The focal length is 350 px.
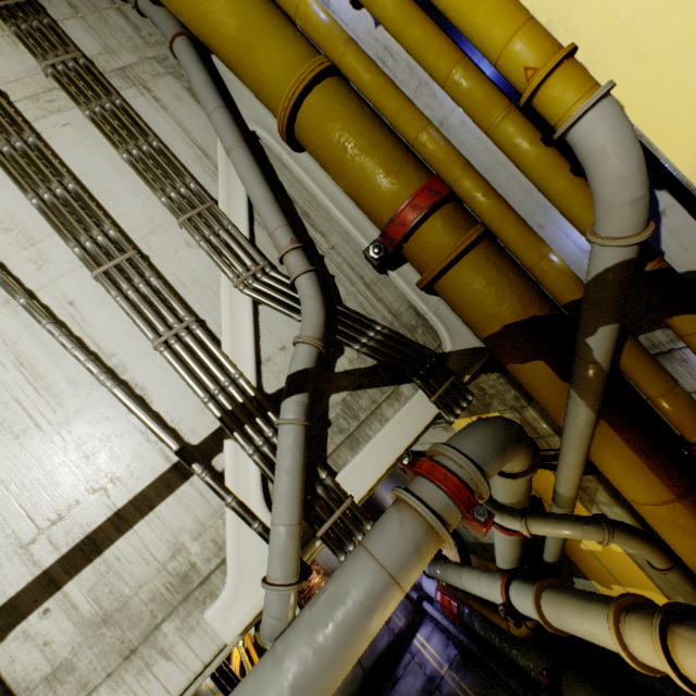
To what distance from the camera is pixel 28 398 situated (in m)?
2.83

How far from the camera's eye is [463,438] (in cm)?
320

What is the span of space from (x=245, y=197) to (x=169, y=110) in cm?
140

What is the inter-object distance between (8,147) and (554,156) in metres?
4.67

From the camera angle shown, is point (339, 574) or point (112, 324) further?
point (112, 324)

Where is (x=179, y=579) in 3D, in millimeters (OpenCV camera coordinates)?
(-1325, 1822, 2744)

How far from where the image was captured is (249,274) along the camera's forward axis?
3.44 meters

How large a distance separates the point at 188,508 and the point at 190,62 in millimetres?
4475

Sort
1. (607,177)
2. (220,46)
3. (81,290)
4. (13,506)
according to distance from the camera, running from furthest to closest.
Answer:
1. (220,46)
2. (81,290)
3. (13,506)
4. (607,177)

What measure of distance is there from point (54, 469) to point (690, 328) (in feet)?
15.8

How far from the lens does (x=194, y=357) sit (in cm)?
312

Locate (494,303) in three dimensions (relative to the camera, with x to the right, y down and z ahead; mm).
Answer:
(1382, -416, 3287)

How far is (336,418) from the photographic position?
3416 mm

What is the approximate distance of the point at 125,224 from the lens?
3.43 m

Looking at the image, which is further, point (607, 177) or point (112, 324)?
point (112, 324)

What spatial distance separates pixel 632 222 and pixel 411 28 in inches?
80.9

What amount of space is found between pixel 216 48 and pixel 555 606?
24.5 feet

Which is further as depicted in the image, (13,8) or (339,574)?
(13,8)

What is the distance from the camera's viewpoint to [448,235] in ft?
10.8

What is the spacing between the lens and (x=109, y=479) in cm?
281

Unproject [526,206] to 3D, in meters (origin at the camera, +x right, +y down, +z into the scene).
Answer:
(1.61, -1.28, 3.13)

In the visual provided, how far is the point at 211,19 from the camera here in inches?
130

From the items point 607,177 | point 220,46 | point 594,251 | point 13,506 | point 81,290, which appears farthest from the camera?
point 220,46
